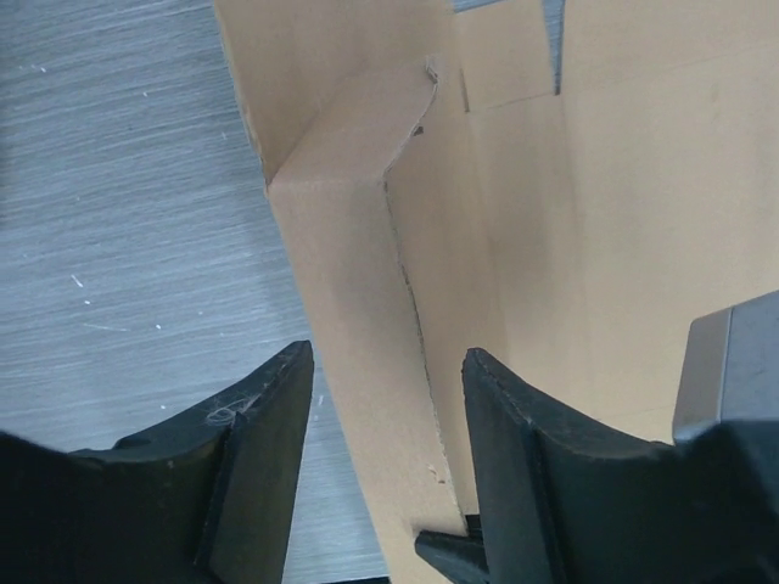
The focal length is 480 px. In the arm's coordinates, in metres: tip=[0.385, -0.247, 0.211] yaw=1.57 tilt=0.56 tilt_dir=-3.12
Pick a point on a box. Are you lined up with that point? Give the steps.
Box: pixel (491, 237)
Spot straight below the gripper: (391, 229)
Gap right in the picture ≈ 0.073 m
Gap up in the picture ≈ -0.007 m
Picture right, in the arm's axes = (cos(yaw), sin(yaw)) = (cos(1.57), sin(1.57)) = (0.001, 1.000)
Picture up, in the arm's axes = (-sin(yaw), cos(yaw)) = (-1.000, 0.001)
Move = gap right · picture right + gap up · picture up = 0.073 · (0.001, 1.000) + (-0.007) · (-1.000, 0.001) = (0.007, 0.073) m
Target = tip + move = (0.385, -0.247) + (0.007, 0.073) = (0.392, -0.174) m
Length of the move = √(0.007² + 0.073²) = 0.073 m
Lined up (within 0.02 m)? 0.073 ≥ 0.02, so no
